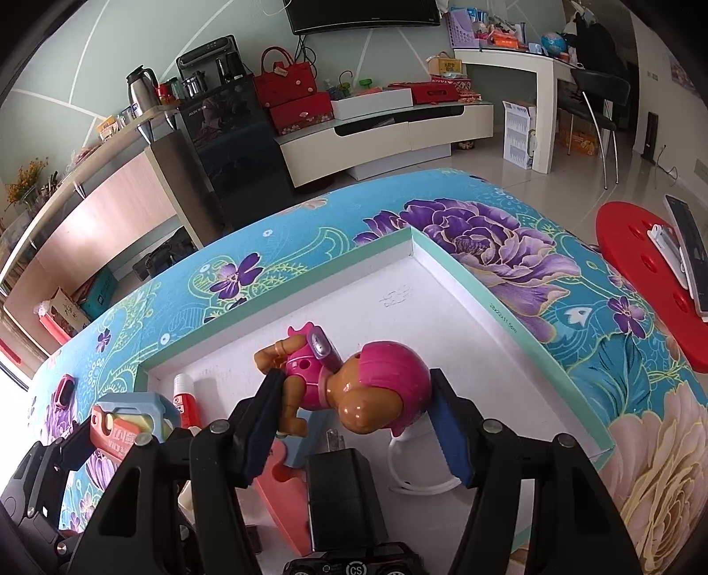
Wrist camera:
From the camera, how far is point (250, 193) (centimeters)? Maybe 108.9 cm.
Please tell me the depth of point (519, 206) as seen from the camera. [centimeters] That's 27.4 cm.
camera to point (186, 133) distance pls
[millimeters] It's roughly 986 mm from the lens.
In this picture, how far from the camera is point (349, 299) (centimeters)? It's 22.8 cm away.
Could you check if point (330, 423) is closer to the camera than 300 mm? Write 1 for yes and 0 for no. 1
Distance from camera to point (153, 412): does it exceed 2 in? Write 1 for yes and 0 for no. 1
